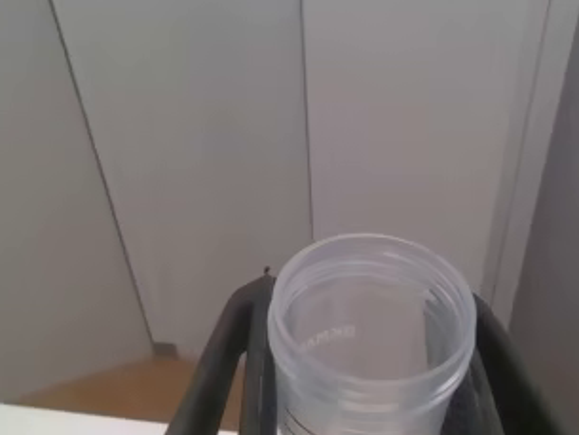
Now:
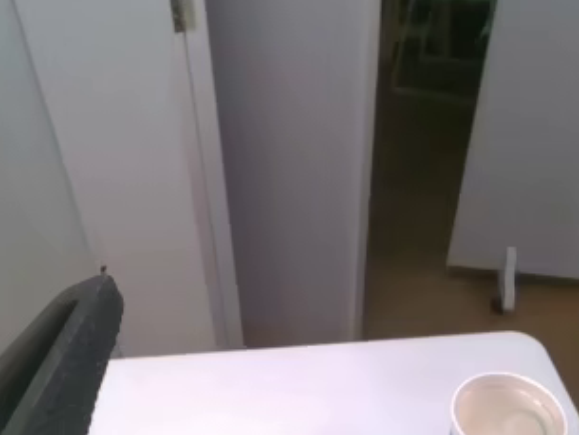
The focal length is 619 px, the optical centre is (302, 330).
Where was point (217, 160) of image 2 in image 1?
[535, 165]
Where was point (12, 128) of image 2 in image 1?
[262, 102]
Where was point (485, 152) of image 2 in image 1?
out of view
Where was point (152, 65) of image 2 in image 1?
[490, 31]
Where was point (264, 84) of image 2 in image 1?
out of view
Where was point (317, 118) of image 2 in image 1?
out of view
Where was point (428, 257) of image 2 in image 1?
out of view
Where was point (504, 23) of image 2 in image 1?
out of view
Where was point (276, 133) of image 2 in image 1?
out of view
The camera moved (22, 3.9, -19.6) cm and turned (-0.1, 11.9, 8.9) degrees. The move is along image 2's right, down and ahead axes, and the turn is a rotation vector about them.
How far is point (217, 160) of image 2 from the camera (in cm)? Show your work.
Match in image 1: (535, 165)
Lens distortion: small
Corrected for the turn = (535, 165) rotated by (0.1, -11.9, -8.9) degrees = (371, 149)
Shift in x = 371 − 217 = 154 px
Pixels from centre = 371 − 302 = 69 px
Depth = (focal length × move right − pixels from centre × move ahead) / shift = (619 × 22 − 69 × (-19.6)) / 154 = (13618 − (-1352.4)) / 154 = 14970.4 / 154 = 97.2 cm
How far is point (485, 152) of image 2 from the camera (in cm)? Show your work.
Match in image 1: out of view, so can't triangulate
Estimated depth ≈ 145.5 cm
